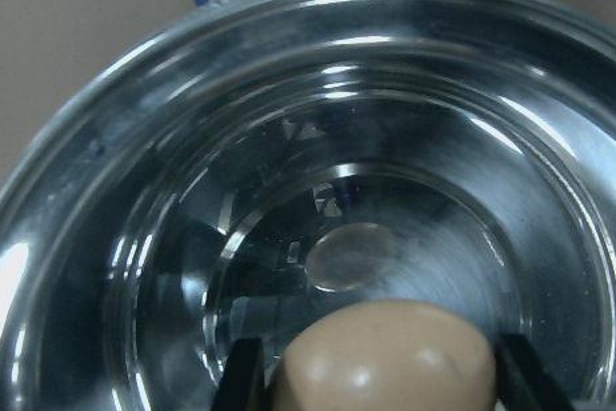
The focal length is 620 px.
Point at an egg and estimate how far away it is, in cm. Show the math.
Location: (383, 384)
Opposite edges: (271, 384), (494, 384)
Span in pixels = 494 - 271 = 223 px
Physical span: about 5.4 cm
Depth = focal length * physical span / span in pixels = 620 * 5.4 / 223 = 15.0 cm
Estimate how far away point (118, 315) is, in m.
0.23
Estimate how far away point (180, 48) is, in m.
0.17
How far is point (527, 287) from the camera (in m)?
0.24
